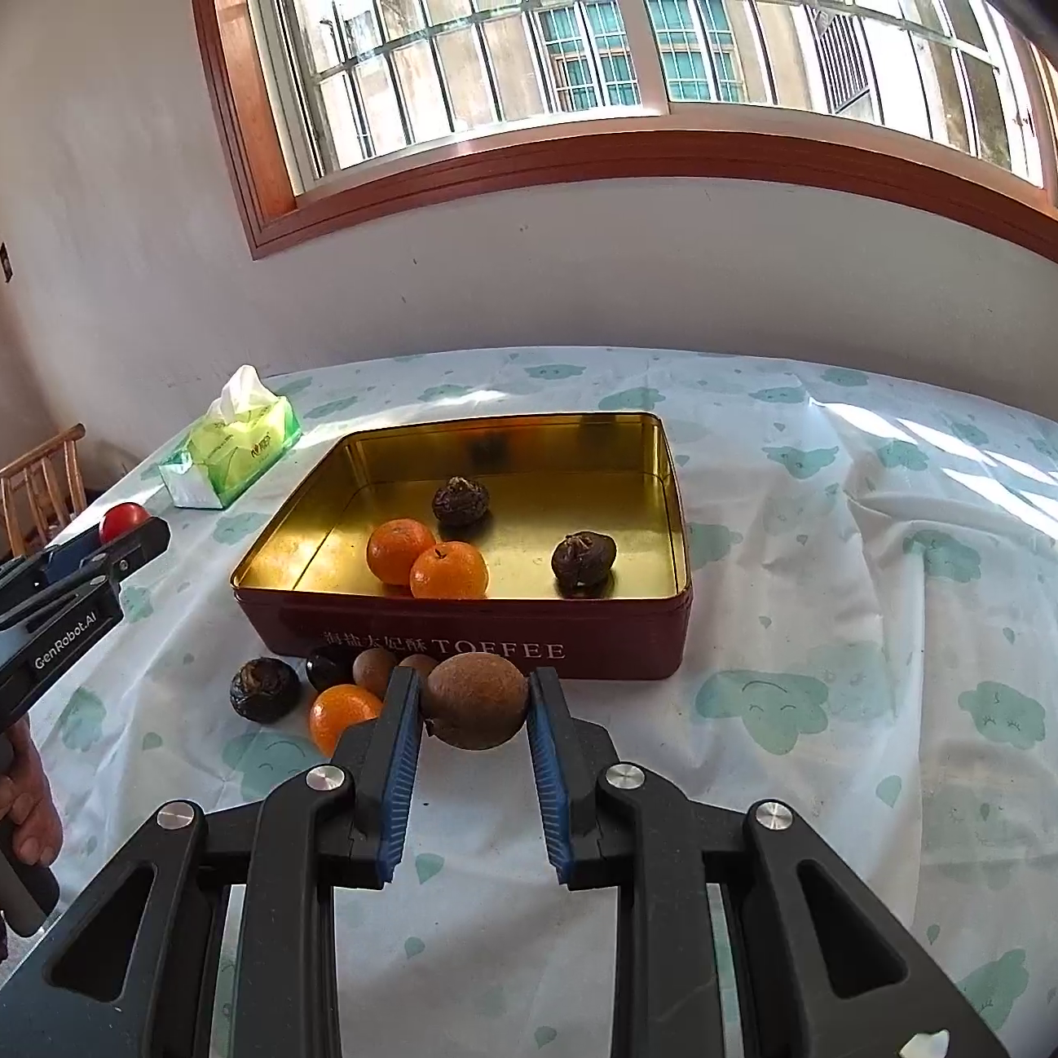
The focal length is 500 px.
Q1. Between the tomato at (121,517) and the small brown fruit at (461,502), which has the smaller pixel column number, counting from the image's left edge: the small brown fruit at (461,502) or the tomato at (121,517)?
A1. the tomato

Q2. Pick the item nearer the photo's left edge: the tomato at (121,517) or the small brown fruit at (461,502)?
A2. the tomato

Q3. Would the small brown fruit at (461,502) need a longer hook than the tomato at (121,517) to pull it in to the camera?
A3. yes

